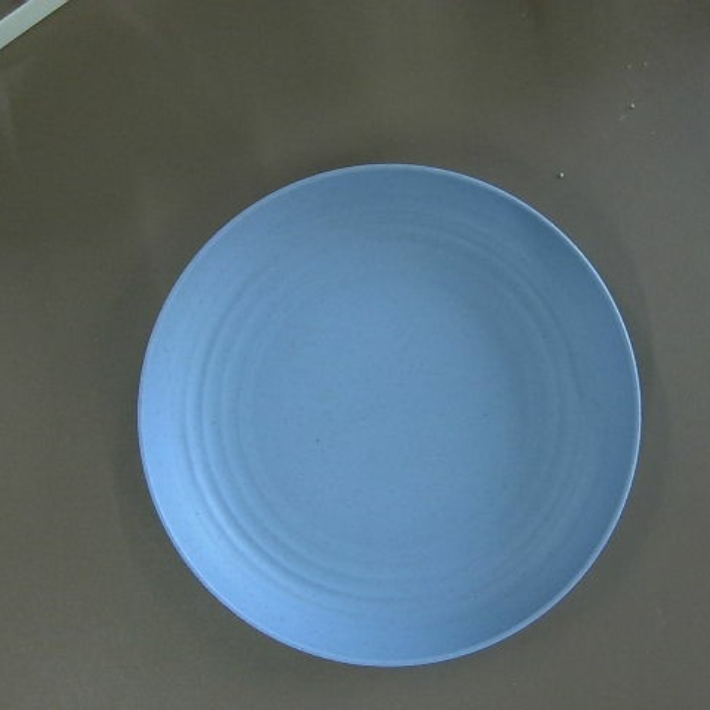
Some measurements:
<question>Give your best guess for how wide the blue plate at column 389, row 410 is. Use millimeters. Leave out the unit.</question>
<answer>231</answer>
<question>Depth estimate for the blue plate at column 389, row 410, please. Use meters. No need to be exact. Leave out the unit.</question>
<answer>0.33</answer>
